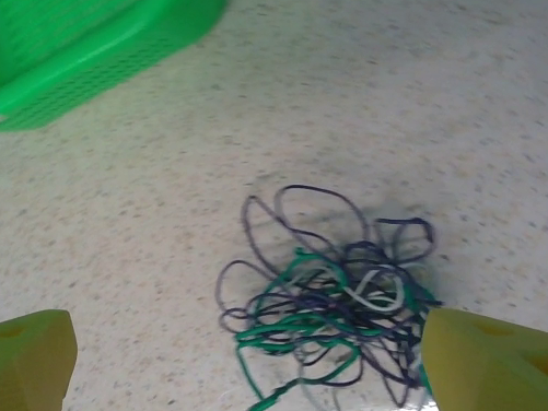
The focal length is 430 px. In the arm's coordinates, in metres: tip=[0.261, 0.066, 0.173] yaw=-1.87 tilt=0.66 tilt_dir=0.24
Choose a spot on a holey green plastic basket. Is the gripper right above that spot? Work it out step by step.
Holey green plastic basket: pixel (26, 8)
Spot straight below the gripper: (351, 258)
Offset right in the image ≈ -0.249 m
Offset up in the image ≈ 0.192 m
Image right, in the arm's axes = (cos(yaw), sin(yaw)) = (cos(-1.87), sin(-1.87)) = (-0.295, -0.956)
Image up, in the arm's axes = (-sin(yaw), cos(yaw)) = (0.956, -0.295)
Move = offset right × image right + offset up × image up = -0.249 × (-0.295, -0.956) + 0.192 × (0.956, -0.295) = (0.257, 0.181) m
New position = tip + move = (0.261, 0.066) + (0.257, 0.181) = (0.518, 0.247) m
Distance to move = √(0.257² + 0.181²) = 0.314 m
Lined up (within 0.02 m)? 0.314 ≥ 0.02, so no
